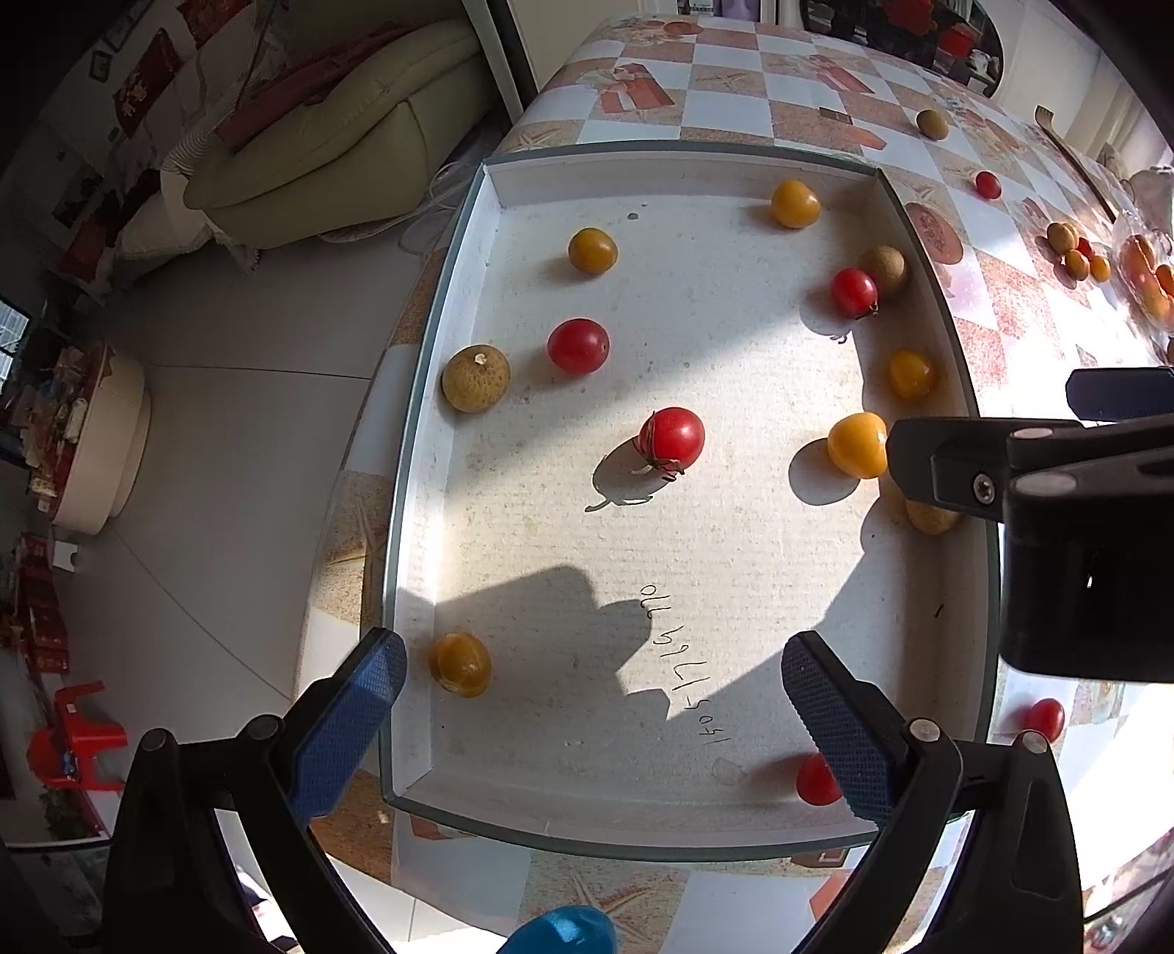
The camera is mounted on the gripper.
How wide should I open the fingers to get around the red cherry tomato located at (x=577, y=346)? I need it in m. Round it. Probably around 0.02 meters.
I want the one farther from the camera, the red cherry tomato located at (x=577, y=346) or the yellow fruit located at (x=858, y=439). The red cherry tomato is more distant.
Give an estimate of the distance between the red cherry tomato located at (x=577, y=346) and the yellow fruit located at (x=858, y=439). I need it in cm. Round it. About 11 centimeters, straight-line.
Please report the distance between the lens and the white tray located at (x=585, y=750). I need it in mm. About 147 millimeters.
